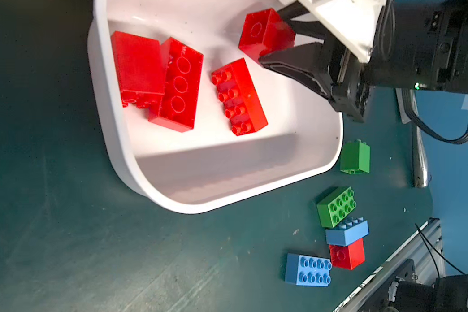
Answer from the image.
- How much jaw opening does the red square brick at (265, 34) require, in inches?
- 1.7 in
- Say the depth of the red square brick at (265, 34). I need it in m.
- 0.253 m
